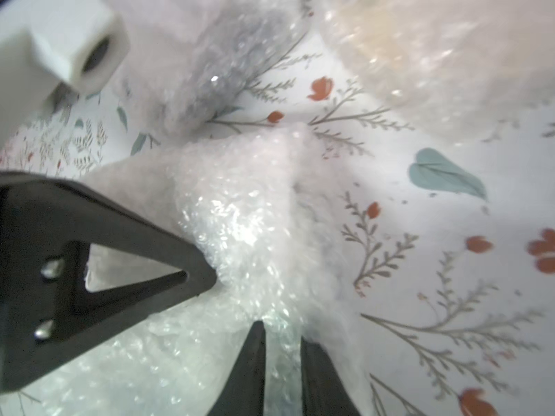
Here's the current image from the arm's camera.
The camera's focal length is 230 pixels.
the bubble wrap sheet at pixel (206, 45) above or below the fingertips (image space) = above
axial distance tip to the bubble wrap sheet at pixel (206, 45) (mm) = 103
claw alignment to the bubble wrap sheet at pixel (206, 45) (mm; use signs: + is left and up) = (+48, +105)
